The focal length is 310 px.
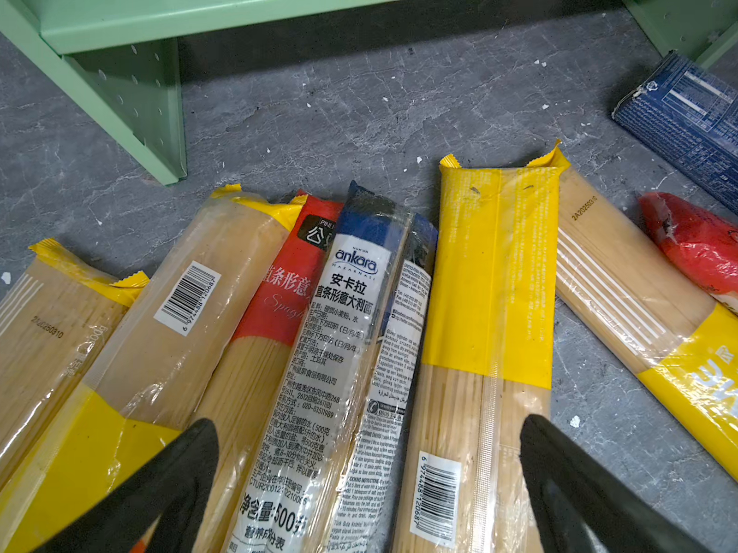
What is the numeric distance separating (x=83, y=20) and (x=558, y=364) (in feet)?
1.087

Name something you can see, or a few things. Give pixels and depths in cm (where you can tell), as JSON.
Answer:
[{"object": "red-topped packet", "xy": [284, 296], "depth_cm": 20.3}, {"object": "clear ankara packet", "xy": [348, 344]}]

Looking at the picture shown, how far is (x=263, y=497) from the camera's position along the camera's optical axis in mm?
160

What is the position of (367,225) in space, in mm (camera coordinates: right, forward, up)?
(-1, 201, 32)

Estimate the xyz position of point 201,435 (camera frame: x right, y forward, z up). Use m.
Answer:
(-0.049, 0.093, -0.043)

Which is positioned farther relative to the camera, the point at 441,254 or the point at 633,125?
the point at 633,125

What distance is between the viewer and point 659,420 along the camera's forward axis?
0.215m

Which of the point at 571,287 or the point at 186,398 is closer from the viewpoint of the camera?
the point at 186,398

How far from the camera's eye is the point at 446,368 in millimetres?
195

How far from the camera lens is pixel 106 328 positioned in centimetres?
20.4

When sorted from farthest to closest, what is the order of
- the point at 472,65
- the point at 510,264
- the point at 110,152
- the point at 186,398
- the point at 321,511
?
the point at 472,65, the point at 110,152, the point at 510,264, the point at 186,398, the point at 321,511

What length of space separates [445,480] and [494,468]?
0.028m

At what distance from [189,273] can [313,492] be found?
0.137 m

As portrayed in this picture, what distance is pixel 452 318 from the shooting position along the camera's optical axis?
20.3 cm

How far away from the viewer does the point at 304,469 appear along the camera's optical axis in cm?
16.4

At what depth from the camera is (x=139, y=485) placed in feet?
0.238

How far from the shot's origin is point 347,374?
0.586 feet

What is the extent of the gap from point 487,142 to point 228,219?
8.97 inches
